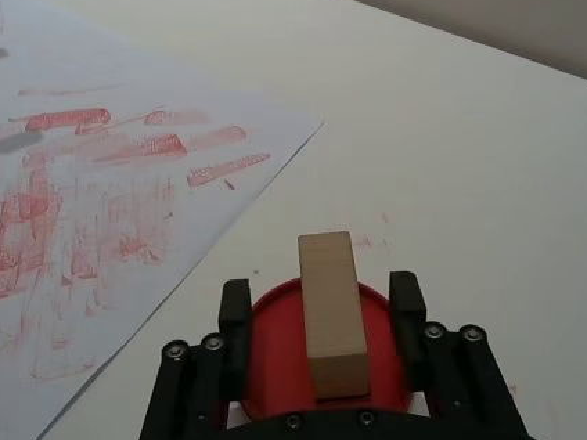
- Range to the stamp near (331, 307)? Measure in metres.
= 0.149
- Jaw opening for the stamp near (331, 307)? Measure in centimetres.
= 1.6
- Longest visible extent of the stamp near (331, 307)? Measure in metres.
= 0.046
